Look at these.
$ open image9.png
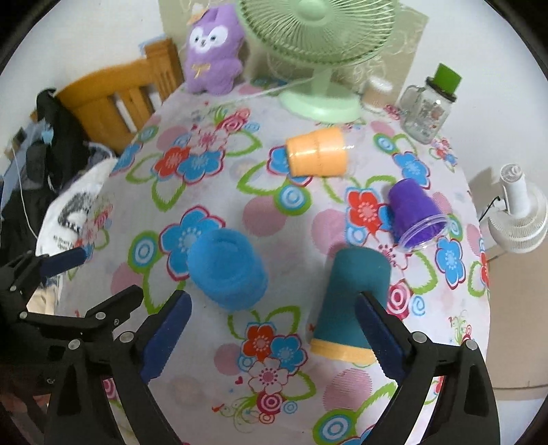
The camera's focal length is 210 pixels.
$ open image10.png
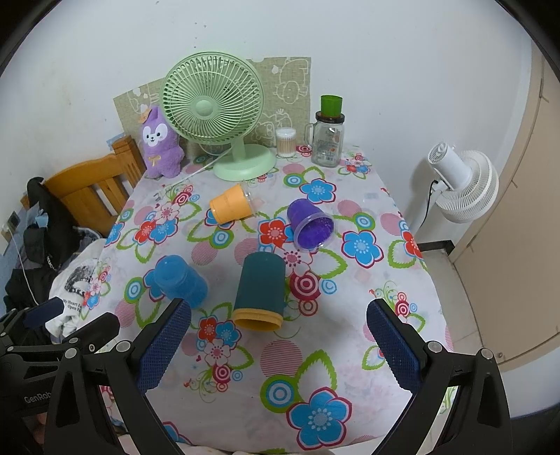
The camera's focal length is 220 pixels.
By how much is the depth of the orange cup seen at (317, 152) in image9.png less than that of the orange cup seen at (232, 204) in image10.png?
154 millimeters
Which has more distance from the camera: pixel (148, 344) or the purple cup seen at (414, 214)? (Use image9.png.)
the purple cup seen at (414, 214)
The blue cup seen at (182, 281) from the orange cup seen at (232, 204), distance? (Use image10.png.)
179 millimeters
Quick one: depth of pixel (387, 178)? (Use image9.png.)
292 millimeters
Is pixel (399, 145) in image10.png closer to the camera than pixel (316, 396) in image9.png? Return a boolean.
false
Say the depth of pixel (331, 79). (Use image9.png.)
394 millimeters
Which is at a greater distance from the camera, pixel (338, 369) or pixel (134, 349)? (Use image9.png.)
pixel (338, 369)
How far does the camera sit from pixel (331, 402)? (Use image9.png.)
169 millimeters
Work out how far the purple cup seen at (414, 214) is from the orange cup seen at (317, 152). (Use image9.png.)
138 millimeters
